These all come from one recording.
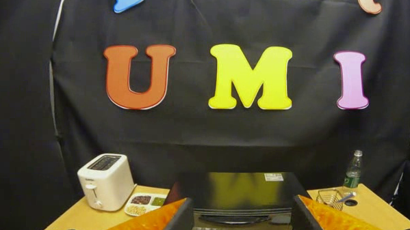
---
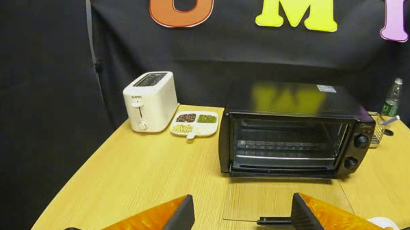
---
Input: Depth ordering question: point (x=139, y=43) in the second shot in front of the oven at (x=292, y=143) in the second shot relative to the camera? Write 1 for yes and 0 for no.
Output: 0
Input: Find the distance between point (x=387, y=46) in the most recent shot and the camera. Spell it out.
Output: sixty-four centimetres
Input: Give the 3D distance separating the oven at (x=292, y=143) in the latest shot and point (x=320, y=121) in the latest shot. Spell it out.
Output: fourteen centimetres
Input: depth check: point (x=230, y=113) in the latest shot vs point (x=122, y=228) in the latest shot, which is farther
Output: point (x=230, y=113) in the latest shot
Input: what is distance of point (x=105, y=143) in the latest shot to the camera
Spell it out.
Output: sixty centimetres
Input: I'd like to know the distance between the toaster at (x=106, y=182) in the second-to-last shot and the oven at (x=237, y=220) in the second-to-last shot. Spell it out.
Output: forty centimetres
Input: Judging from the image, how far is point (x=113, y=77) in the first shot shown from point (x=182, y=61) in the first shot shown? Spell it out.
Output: twenty-nine centimetres
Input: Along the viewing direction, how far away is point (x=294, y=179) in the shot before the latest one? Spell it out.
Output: forty-seven centimetres
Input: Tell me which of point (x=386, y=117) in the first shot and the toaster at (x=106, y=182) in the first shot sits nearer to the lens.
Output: the toaster at (x=106, y=182) in the first shot
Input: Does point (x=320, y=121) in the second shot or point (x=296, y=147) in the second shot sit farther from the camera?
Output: point (x=296, y=147) in the second shot
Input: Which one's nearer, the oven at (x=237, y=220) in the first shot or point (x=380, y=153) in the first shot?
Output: the oven at (x=237, y=220) in the first shot
